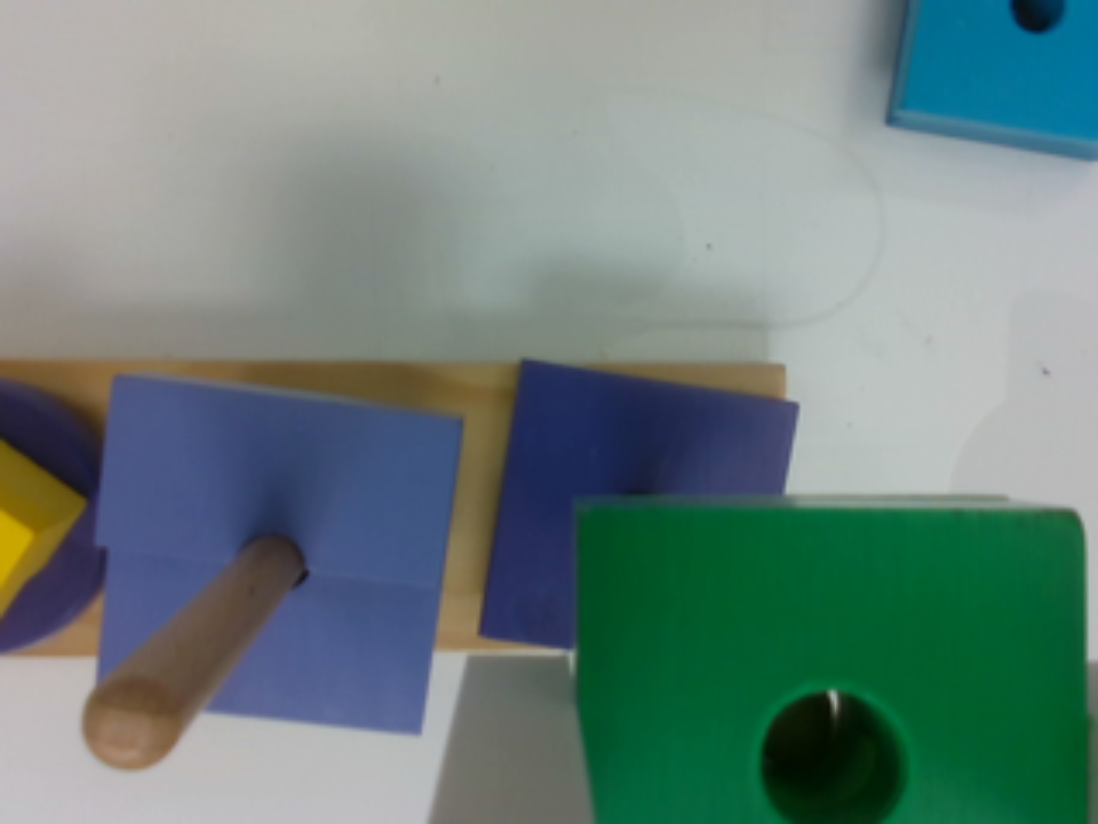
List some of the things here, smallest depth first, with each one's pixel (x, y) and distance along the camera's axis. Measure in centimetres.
blue block: [193, 472], 22.9 cm
yellow block: [39, 509], 25.7 cm
purple round block: [32, 424], 27.7 cm
blue block: [574, 434], 29.0 cm
blue block: [1024, 73], 30.0 cm

